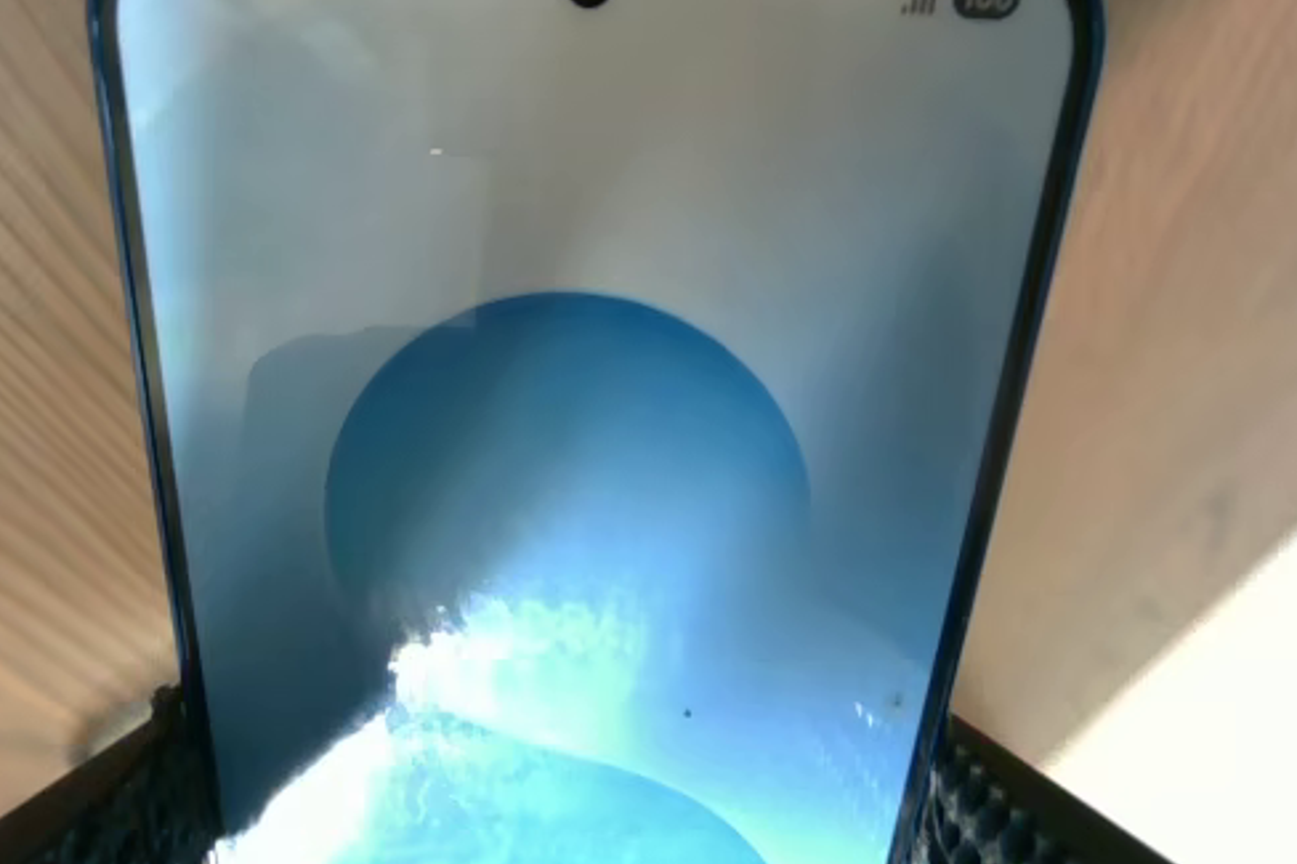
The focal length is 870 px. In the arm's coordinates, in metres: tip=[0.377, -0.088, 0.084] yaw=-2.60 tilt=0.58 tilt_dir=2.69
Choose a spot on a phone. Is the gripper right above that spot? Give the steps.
Phone: pixel (588, 243)
Going straight down, the gripper lands at: (553, 764)
Error right in the picture ~ 0.012 m
Error up in the picture ~ 0.050 m
Picture right, in the arm's axes = (cos(yaw), sin(yaw)) = (cos(-2.60), sin(-2.60)) = (-0.857, -0.516)
Picture up, in the arm's axes = (-sin(yaw), cos(yaw)) = (0.516, -0.857)
Move = error right * picture right + error up * picture up = 0.012 * (-0.857, -0.516) + 0.050 * (0.516, -0.857) = (0.016, -0.049) m
Target = tip + move = (0.377, -0.088) + (0.016, -0.049) = (0.393, -0.137) m
Length of the move = sqrt(0.016**2 + (-0.049)**2) = 0.052 m
Lined up (within 0.02 m)? 0.052 >= 0.02, so no
